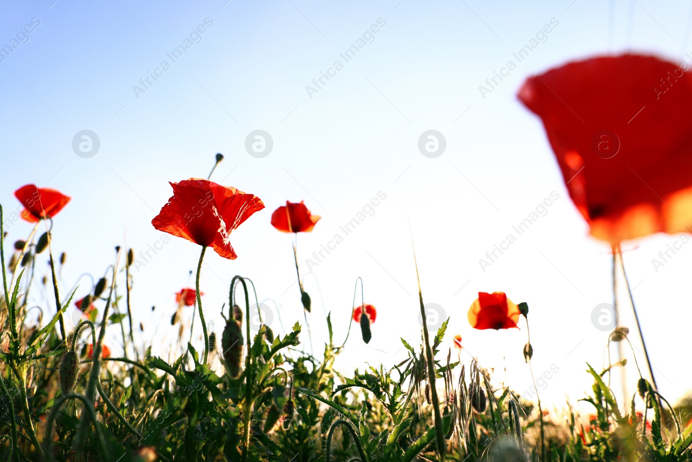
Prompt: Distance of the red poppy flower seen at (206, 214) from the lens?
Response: I'd estimate 35.4 cm.

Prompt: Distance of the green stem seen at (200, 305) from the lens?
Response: I'd estimate 31.2 cm.

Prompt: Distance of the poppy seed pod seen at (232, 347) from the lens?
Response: I'd estimate 26.7 cm.

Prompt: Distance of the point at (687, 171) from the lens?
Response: I'd estimate 15.9 cm.

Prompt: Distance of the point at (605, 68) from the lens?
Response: I'd estimate 16.3 cm.

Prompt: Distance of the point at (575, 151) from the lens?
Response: I'd estimate 16.7 cm.

